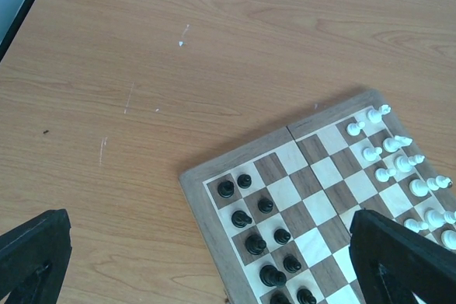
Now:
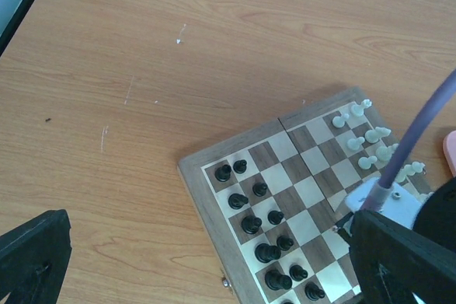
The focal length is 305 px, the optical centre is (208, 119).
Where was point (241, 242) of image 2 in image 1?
[245, 264]
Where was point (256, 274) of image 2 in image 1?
[261, 298]
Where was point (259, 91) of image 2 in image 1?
[267, 95]
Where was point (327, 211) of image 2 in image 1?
[339, 228]
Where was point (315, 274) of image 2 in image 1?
[325, 298]
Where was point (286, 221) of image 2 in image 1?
[294, 240]
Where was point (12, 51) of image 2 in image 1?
[9, 60]
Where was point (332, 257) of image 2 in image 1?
[344, 280]
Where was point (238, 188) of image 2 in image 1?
[243, 204]
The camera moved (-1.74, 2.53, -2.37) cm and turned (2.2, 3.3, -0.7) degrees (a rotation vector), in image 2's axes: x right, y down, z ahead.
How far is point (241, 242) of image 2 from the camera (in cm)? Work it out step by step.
Same point in image 1: (245, 264)
Lens distortion: small
Without the rotation = (245, 264) rotated by (-2.2, -3.3, 0.7) degrees = (226, 278)
Shift in y = 278 - 242 = 36 px
Pixels from centre = 278 - 119 = 159 px
Depth = (focal length × move down - pixels from centre × move ahead) / shift = (305 × 2.53 - 159 × (-2.37)) / 36 = (771.65 - (-376.83)) / 36 = 1148.48 / 36 = 31.9 cm
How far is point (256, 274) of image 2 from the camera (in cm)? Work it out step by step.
Same point in image 1: (261, 298)
Lens distortion: small
Without the rotation = (261, 298) rotated by (-2.2, -3.3, 0.7) degrees = (242, 313)
Shift in y = 313 - 274 = 39 px
Pixels from centre = 313 - 119 = 194 px
Depth = (focal length × move down - pixels from centre × move ahead) / shift = (305 × 2.53 - 194 × (-2.37)) / 39 = (771.65 - (-459.78)) / 39 = 1231.43 / 39 = 31.6 cm
